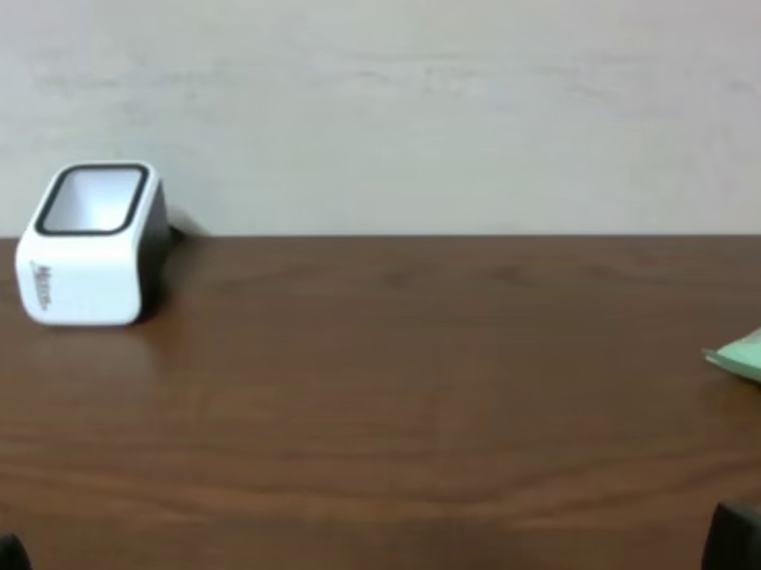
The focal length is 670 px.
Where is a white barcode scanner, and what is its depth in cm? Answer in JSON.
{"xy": [97, 237], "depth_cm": 45.0}
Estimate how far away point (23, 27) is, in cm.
52.0
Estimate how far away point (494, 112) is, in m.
0.540
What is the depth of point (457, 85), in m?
0.530
